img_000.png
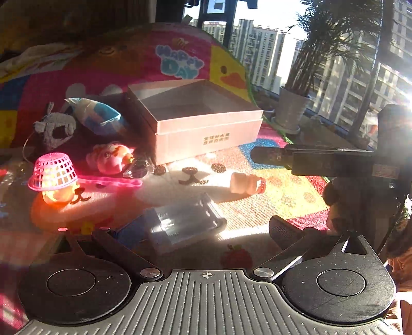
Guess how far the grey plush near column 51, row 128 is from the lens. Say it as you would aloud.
twenty centimetres
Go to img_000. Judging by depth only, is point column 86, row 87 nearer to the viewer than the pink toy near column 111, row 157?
no
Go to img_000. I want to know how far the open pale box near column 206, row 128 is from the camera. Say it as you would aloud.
twenty-seven centimetres
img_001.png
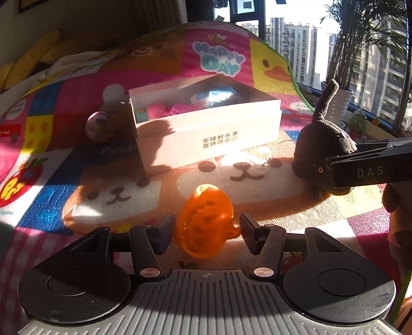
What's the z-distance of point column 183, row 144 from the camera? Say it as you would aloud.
twenty-two centimetres
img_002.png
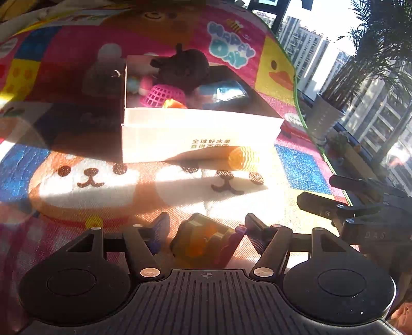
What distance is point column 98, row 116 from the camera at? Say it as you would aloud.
twenty-four centimetres
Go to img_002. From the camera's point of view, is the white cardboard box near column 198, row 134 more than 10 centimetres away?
yes
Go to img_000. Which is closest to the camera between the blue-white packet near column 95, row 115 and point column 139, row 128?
the blue-white packet near column 95, row 115
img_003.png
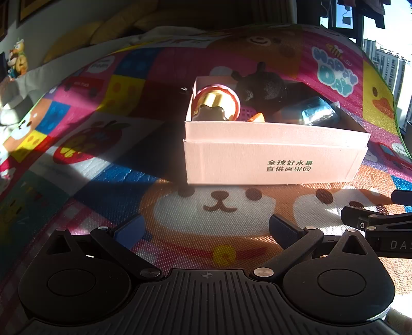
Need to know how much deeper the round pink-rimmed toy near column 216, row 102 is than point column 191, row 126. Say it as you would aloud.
four centimetres
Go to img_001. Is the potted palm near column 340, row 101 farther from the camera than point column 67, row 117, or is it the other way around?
the potted palm near column 340, row 101
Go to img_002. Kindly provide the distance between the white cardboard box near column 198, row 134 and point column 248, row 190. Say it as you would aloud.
nine centimetres
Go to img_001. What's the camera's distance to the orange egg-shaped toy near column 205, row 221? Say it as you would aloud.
twelve centimetres
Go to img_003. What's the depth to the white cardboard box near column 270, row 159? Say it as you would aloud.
seventeen centimetres
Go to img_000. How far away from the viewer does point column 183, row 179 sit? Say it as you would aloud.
twenty-five centimetres
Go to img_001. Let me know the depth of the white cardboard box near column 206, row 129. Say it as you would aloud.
twenty-two centimetres
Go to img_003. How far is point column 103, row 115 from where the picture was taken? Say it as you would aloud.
thirty-five centimetres
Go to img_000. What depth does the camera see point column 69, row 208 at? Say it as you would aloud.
eighteen centimetres
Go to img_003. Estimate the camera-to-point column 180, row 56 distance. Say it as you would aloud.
thirty-four centimetres
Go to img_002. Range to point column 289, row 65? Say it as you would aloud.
forty-eight centimetres
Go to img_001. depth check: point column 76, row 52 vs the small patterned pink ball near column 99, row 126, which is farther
point column 76, row 52
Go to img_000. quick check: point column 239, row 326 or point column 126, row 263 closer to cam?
point column 239, row 326
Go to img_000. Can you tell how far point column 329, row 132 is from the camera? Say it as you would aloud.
one hundred fifty-three centimetres
